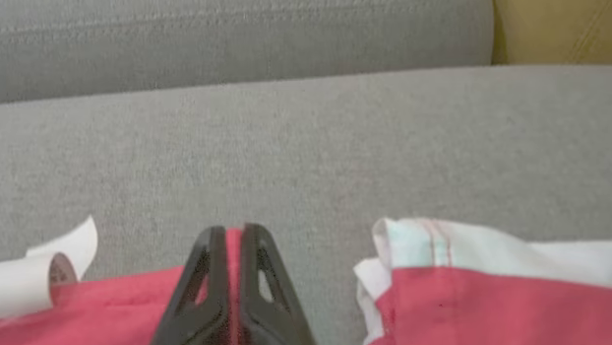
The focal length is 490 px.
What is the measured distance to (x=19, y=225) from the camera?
190 mm

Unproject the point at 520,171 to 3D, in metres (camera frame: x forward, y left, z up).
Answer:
(0.234, -0.094, 0.000)

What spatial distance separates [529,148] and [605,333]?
121 mm

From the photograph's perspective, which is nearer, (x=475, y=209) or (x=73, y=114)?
(x=475, y=209)

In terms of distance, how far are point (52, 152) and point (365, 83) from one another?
6.78 inches

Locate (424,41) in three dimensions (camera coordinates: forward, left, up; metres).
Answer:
(0.390, -0.087, 0.098)

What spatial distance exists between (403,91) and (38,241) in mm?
200

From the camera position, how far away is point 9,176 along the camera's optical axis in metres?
0.211

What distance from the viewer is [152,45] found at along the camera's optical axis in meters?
0.353

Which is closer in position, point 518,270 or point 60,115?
point 518,270

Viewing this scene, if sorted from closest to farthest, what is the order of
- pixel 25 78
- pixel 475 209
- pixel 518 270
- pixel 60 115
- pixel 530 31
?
pixel 518 270, pixel 475 209, pixel 60 115, pixel 25 78, pixel 530 31

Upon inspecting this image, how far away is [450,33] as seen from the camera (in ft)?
1.297

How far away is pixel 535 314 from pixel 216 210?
4.72 inches

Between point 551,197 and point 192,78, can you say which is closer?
point 551,197

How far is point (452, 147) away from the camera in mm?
241

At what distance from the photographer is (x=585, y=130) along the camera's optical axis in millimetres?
263

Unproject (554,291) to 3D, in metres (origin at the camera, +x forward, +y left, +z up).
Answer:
(0.146, -0.069, -0.034)

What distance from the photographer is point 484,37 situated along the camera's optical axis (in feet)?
1.346

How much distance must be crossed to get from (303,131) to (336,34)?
15.3 centimetres

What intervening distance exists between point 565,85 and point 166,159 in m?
0.223

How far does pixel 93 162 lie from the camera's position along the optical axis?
0.220 m

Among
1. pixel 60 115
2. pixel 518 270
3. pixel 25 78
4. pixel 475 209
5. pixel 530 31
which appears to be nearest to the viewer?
pixel 518 270

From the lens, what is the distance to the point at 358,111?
0.259 meters
